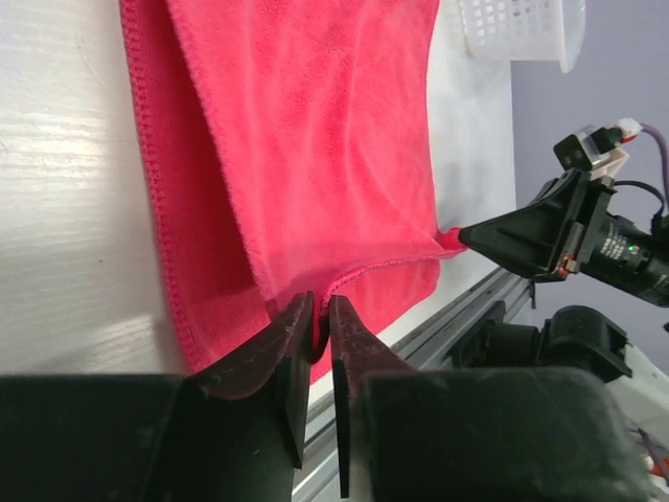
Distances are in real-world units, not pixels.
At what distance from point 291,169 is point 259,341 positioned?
0.471ft

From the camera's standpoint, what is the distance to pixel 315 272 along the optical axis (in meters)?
0.23

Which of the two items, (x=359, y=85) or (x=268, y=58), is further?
(x=359, y=85)

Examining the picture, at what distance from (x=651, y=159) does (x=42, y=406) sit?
0.80 metres

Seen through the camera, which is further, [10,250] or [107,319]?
[107,319]

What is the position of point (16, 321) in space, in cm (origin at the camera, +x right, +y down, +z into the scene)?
(-10.3, 2.1, 12.9)

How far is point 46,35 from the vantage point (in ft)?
0.45

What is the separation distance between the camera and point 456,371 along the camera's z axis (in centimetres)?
3.4

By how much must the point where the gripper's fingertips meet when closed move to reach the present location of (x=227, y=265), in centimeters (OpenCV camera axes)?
(-4.5, -1.2, 4.1)

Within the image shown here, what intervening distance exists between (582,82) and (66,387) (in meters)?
0.81

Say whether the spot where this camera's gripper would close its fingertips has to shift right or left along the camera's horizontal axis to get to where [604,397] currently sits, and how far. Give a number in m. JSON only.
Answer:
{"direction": "right", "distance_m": 0.027}

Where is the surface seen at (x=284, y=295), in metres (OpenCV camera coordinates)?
(-0.026, 0.019, 0.203)

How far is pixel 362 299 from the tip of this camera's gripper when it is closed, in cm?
13.7

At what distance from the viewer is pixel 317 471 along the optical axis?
25.3 centimetres

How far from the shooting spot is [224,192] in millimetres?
188

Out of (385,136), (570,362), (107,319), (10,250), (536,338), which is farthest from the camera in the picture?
(536,338)

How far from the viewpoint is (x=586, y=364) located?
16.77 inches

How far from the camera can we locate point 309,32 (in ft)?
0.78

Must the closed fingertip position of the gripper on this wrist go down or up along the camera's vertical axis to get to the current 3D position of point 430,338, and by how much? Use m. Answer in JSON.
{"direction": "down", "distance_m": 0.063}

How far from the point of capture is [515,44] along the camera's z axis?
0.44m

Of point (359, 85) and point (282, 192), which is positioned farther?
point (359, 85)

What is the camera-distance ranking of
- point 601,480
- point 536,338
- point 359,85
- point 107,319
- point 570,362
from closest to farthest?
point 601,480 → point 107,319 → point 359,85 → point 570,362 → point 536,338

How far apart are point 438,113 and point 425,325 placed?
0.696ft

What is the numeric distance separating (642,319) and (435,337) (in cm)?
49.5

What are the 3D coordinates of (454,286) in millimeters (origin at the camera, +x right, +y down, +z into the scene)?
(128, 32, 450)

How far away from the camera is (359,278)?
0.913 ft

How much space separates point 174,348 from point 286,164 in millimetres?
109
